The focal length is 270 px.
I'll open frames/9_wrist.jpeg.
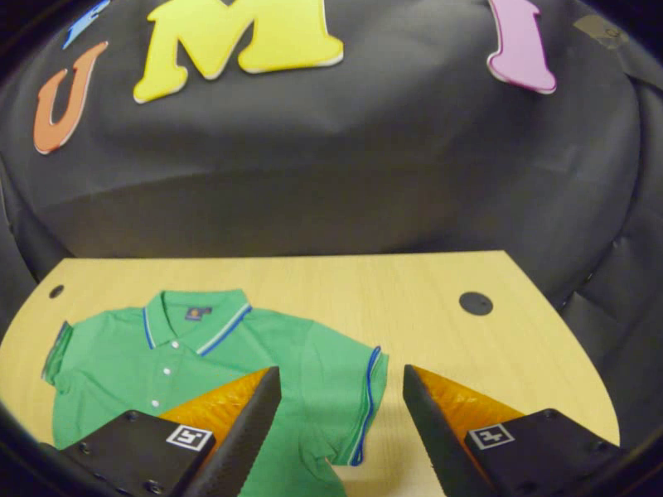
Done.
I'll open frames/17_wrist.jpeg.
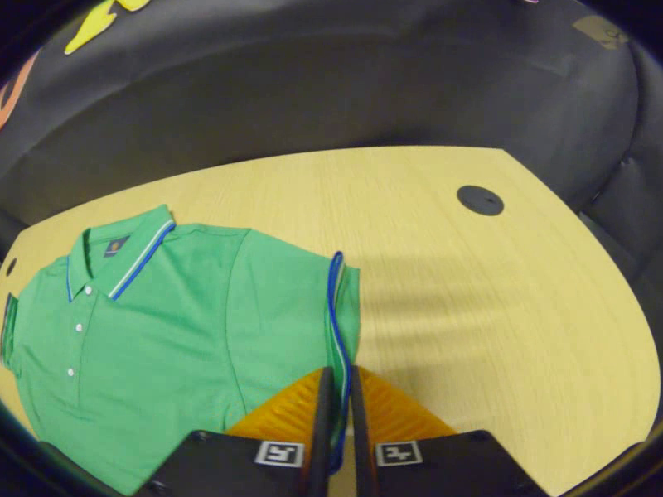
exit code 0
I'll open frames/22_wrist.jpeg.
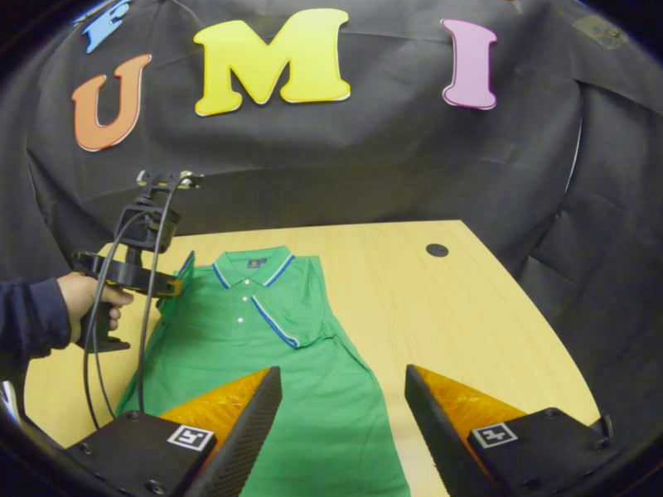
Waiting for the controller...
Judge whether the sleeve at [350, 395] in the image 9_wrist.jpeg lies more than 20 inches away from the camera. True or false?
False.
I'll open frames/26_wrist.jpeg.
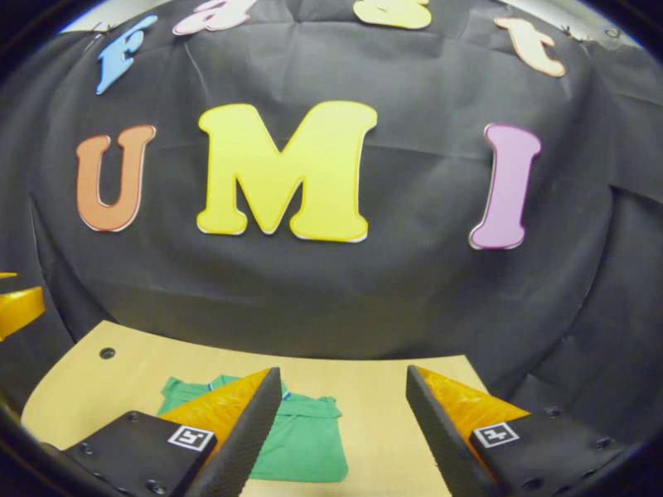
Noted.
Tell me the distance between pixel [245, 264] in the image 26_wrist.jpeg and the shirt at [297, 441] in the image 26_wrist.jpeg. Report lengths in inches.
~16.5 inches.
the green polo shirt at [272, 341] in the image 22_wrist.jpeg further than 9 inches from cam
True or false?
True.
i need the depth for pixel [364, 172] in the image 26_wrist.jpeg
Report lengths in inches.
~18.8 inches.
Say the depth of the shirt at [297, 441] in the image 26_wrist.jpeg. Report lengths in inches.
~14.5 inches.
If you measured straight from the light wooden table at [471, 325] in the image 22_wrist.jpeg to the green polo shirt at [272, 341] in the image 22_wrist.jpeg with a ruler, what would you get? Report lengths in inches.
~13.1 inches.
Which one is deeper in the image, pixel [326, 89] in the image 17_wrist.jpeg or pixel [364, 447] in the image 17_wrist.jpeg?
Pixel [326, 89] in the image 17_wrist.jpeg.
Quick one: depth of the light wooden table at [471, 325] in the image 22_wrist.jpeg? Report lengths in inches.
~15.5 inches.
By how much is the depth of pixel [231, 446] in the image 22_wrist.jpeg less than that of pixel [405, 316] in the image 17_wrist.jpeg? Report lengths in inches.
4.1 inches.
